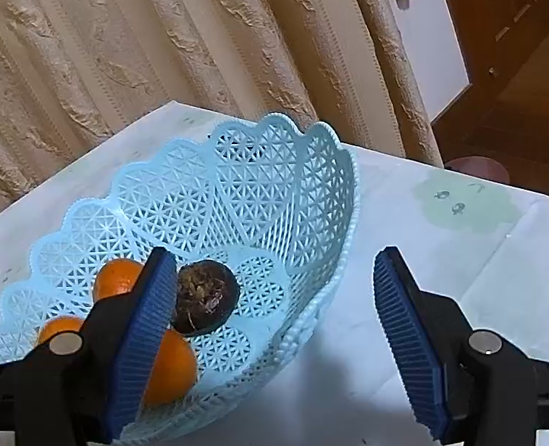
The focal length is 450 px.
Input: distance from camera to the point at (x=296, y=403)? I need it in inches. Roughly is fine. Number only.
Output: 7
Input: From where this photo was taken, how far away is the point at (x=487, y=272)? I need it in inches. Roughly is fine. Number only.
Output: 7
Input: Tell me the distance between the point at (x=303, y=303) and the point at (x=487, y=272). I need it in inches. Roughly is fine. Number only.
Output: 3
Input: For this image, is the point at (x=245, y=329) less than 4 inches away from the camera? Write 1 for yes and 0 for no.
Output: 0
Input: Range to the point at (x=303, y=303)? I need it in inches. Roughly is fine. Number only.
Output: 8
